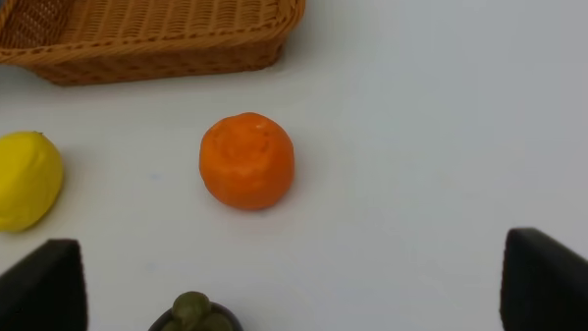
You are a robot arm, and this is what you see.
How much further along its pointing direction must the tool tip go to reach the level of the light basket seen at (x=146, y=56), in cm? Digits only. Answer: 39.4
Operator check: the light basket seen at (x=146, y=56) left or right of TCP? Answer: left
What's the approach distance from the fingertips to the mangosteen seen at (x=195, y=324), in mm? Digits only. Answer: 166
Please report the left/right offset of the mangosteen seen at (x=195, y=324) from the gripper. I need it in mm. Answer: 47 left
